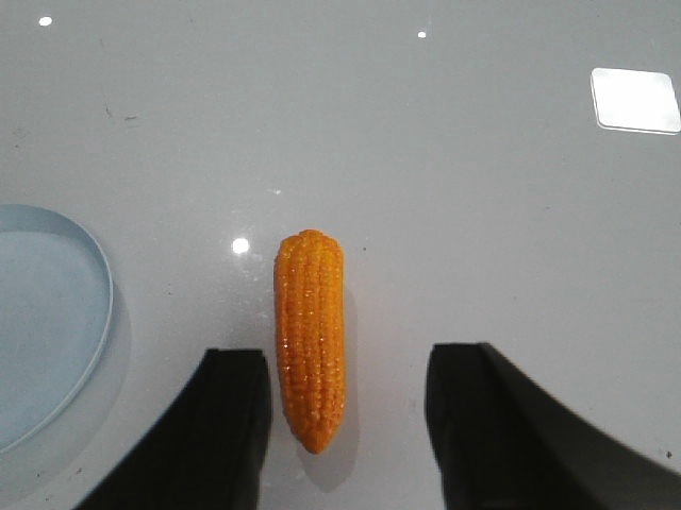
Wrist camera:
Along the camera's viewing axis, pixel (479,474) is 8.3 cm out.
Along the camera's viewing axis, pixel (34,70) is 48.2 cm out.
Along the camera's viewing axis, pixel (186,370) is 33.7 cm out.
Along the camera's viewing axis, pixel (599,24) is 51.4 cm out.
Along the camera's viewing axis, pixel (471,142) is 43.6 cm out.
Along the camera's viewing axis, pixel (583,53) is 49.2 cm out.
